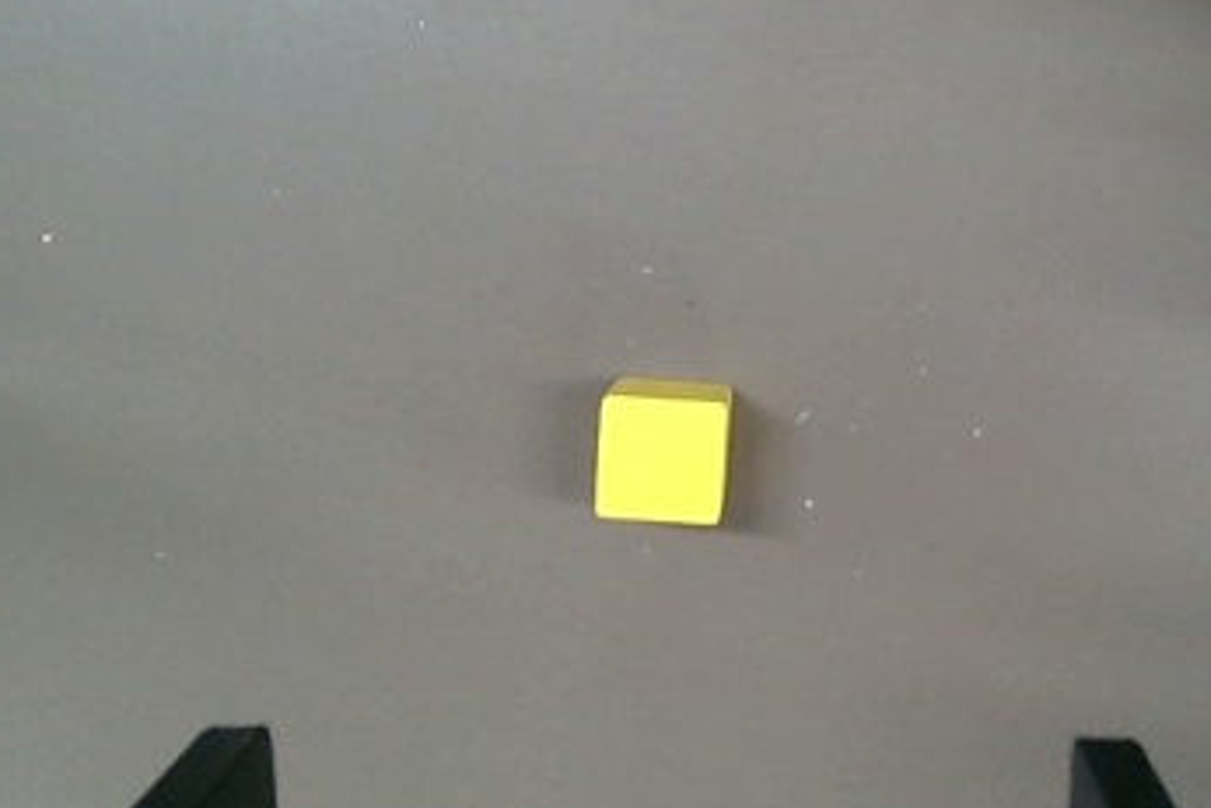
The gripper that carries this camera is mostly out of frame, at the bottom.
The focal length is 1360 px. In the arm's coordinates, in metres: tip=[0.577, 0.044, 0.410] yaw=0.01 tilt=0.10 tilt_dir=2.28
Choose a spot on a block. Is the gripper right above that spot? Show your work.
Block: at (659, 452)
Where the gripper would land: (802, 377)
Error right in the image ≈ -0.054 m
Error up in the image ≈ -0.023 m
Image right, in the arm's axes = (cos(yaw), sin(yaw)) = (cos(0.01), sin(0.01)) = (1.000, 0.010)
Image up, in the arm's axes = (-sin(yaw), cos(yaw)) = (-0.010, 1.000)
Move = error right × image right + error up × image up = -0.054 × (1.000, 0.010) + (-0.023) × (-0.010, 1.000) = (-0.054, -0.024) m
Goal = tip + move = (0.577, 0.044) + (-0.054, -0.024) = (0.523, 0.020) m
Distance to move = √((-0.054)² + (-0.024)²) = 0.059 m
Lined up (within 0.02 m)? 0.059 ≥ 0.02, so no
